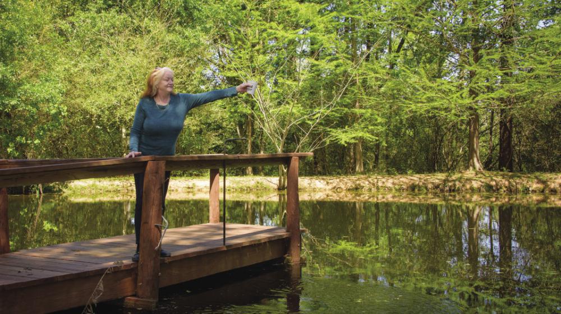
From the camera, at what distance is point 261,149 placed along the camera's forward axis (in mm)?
24500

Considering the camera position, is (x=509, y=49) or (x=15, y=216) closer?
(x=15, y=216)

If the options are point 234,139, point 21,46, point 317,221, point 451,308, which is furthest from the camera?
point 21,46

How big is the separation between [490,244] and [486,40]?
1304cm

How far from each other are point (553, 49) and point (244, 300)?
15.1 metres

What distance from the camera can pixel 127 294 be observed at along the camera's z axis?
4488mm

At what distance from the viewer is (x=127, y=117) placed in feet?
63.9

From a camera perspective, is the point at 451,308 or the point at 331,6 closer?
the point at 451,308

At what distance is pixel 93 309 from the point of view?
451 centimetres

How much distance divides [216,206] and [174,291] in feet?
7.91

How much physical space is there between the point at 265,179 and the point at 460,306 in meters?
15.8

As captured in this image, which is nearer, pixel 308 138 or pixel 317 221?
pixel 317 221

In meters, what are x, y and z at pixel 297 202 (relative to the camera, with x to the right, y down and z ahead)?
(0.20, 0.54, 6.66)

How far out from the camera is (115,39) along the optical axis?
2080 cm

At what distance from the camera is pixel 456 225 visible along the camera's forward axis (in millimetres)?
10133

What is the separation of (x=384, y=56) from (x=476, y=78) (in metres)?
4.94

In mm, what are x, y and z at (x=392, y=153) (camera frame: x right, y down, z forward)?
(5150, -167, 25516)

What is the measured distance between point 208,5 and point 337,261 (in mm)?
16601

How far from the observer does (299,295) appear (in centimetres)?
511

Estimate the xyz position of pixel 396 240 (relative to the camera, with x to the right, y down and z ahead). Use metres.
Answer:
(1.76, 1.27, 8.41)

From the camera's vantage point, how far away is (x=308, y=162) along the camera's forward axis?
26516mm

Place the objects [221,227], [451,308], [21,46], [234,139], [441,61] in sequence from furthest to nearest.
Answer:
[441,61], [21,46], [221,227], [234,139], [451,308]

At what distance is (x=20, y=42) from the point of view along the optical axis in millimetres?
15320
